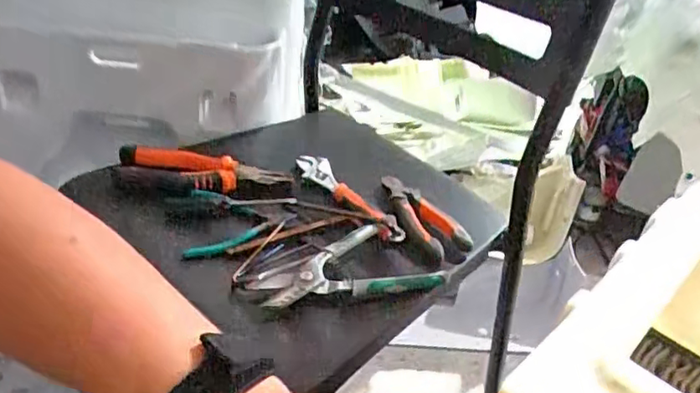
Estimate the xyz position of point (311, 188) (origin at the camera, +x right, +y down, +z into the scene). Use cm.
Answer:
(-4.6, -1.0, 71.6)

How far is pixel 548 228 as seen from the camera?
3.721 ft

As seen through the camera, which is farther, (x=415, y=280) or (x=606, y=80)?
(x=606, y=80)

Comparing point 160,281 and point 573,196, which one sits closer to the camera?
point 160,281

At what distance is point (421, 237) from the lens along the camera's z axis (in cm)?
66.4

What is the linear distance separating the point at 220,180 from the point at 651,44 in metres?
0.953

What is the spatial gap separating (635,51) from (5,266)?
123.9 cm

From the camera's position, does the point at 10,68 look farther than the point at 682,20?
No

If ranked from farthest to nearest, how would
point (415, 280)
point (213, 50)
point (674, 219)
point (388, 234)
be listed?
point (213, 50), point (388, 234), point (415, 280), point (674, 219)

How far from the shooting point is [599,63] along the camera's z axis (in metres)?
1.325

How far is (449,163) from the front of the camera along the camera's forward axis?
110.9cm

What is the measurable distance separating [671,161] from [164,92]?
3.443 feet

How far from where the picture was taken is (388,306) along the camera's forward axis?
22.80 inches

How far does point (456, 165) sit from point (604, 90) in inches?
20.41

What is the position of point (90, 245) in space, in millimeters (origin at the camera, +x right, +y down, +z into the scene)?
(-122, 23, 280)

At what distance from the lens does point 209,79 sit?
0.782 meters

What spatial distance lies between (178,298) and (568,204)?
37.21 inches

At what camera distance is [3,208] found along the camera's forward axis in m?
0.279

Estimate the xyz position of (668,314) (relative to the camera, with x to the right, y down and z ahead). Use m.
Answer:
(0.302, 0.112, 0.563)

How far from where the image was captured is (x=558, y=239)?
3.677ft

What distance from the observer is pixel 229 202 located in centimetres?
66.6

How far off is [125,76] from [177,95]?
0.073m

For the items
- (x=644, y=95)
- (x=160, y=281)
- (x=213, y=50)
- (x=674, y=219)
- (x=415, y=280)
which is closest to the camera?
(x=160, y=281)
